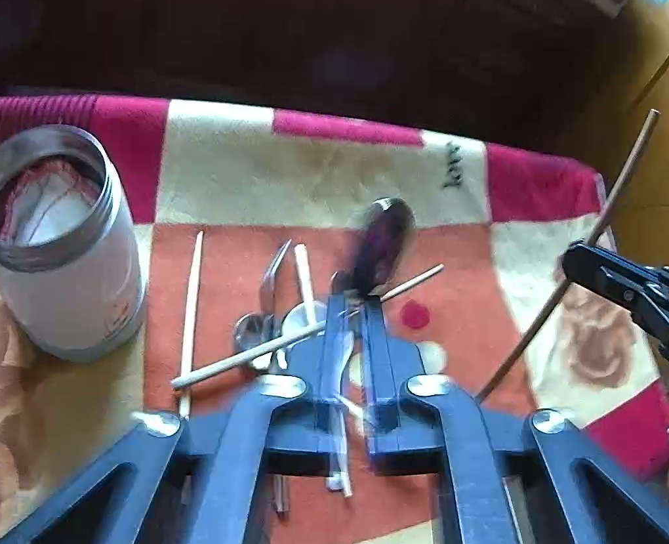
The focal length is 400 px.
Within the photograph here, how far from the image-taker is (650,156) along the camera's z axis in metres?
0.826

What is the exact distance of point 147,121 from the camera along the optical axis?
29.9cm

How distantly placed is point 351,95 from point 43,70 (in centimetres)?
91.4

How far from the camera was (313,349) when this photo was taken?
9.8cm

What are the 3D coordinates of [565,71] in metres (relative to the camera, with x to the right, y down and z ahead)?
(0.752, -0.625, 1.038)

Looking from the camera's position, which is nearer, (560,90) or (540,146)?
(560,90)

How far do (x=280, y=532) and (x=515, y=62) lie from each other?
49.11 inches

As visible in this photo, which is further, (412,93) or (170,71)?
(412,93)

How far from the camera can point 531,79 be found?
1.063 m

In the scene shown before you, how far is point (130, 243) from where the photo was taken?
0.214 m

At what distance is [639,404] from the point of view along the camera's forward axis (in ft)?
1.222

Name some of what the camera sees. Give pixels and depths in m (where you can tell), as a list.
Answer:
- spoon (384, 235)
- blanket (237, 171): 0.332 m
- fork (272, 276): 0.317 m

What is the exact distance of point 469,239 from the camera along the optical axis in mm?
414

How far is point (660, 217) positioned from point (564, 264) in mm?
994

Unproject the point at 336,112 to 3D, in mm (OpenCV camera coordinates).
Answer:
(3, -470, 1133)

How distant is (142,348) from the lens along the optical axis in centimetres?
26.1

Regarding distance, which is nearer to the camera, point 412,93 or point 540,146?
point 412,93

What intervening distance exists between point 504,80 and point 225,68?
0.828 metres
